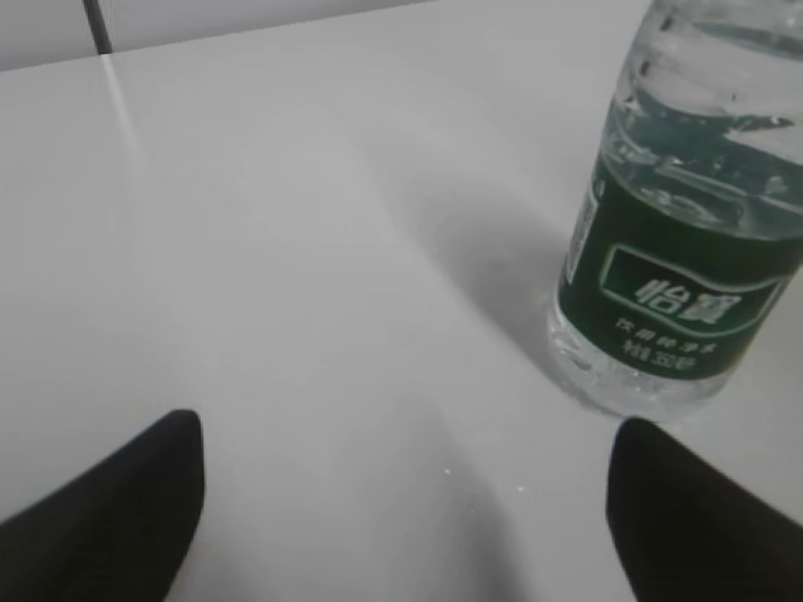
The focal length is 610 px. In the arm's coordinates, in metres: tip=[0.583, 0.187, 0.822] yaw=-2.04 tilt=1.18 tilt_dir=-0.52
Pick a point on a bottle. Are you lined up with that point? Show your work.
Bottle: pixel (684, 240)
Where the gripper would land if lowered vertically: (393, 549)
Gap right in the image: about 0.057 m
Gap up in the image: about 0.041 m
Image right, in the arm's axes = (cos(yaw), sin(yaw)) = (cos(-2.04), sin(-2.04)) = (-0.452, -0.892)
Image up, in the arm's axes = (-sin(yaw), cos(yaw)) = (0.892, -0.452)
Move = gap right * image right + gap up * image up = 0.057 * (-0.452, -0.892) + 0.041 * (0.892, -0.452) = (0.011, -0.069) m
New position = tip + move = (0.583, 0.187) + (0.011, -0.069) = (0.594, 0.118) m
Length of the move = sqrt(0.011^2 + (-0.069)^2) = 0.070 m
Lined up (within 0.02 m)? 0.070 >= 0.02, so no
